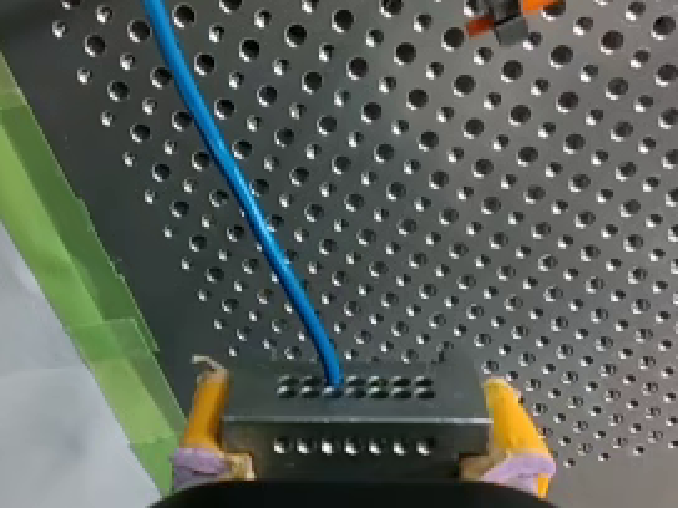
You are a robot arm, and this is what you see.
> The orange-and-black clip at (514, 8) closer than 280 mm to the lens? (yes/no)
Yes.
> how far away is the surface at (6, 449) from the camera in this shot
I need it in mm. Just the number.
468
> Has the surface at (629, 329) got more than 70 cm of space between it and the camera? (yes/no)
No.
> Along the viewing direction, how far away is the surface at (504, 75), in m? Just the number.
0.319
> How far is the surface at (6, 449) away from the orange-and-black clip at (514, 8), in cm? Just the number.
44.1
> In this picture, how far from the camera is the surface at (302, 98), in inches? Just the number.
12.7
